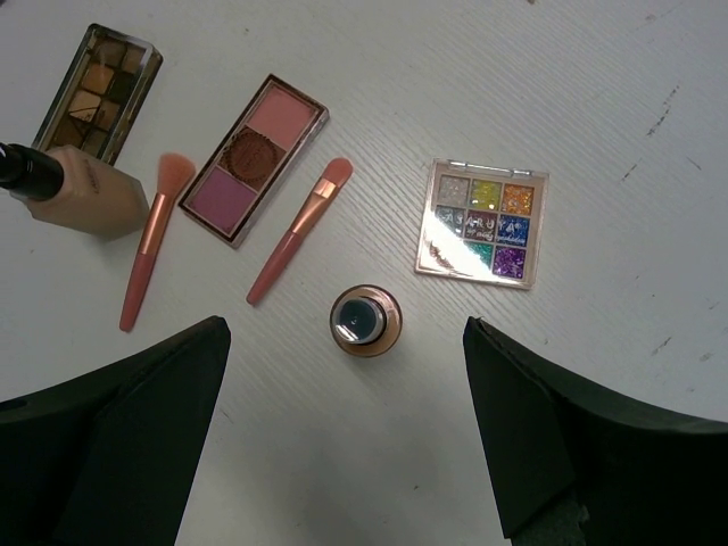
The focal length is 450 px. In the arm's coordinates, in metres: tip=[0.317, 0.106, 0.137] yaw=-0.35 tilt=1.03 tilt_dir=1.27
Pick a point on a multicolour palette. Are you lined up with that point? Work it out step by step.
Multicolour palette: pixel (482, 222)
Spot straight below the gripper: (354, 331)
Offset right in the picture: about 0.069 m
Offset up in the picture: about 0.069 m
Picture right, in the arm's axes = (cos(yaw), sin(yaw)) = (cos(-0.35), sin(-0.35)) = (0.939, -0.343)
Picture up, in the arm's axes = (-sin(yaw), cos(yaw)) = (0.343, 0.939)
Move = offset right * picture right + offset up * picture up = 0.069 * (0.939, -0.343) + 0.069 * (0.343, 0.939) = (0.088, 0.041) m
Target = tip + move = (0.317, 0.106) + (0.088, 0.041) = (0.405, 0.147) m
Distance to move = sqrt(0.088^2 + 0.041^2) = 0.097 m
Lined up (within 0.02 m)? 0.097 >= 0.02, so no
